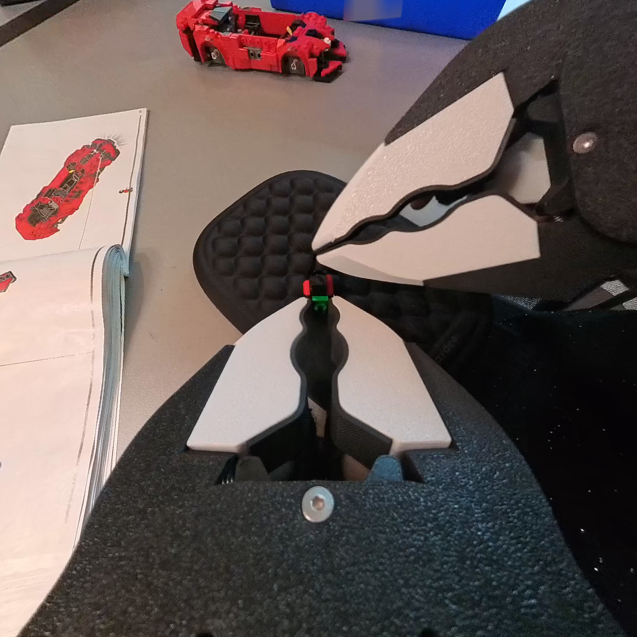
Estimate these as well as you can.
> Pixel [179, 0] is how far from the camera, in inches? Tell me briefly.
Pixel [179, 0] is at a depth of 14.1 inches.
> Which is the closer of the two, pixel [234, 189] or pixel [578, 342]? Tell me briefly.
Looking at pixel [234, 189] and pixel [578, 342], the camera sits closer to pixel [578, 342].
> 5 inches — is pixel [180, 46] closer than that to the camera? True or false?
False
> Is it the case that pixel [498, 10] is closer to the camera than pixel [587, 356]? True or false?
False
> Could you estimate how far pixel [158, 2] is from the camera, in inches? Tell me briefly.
The camera is separated from pixel [158, 2] by 14.1 inches.
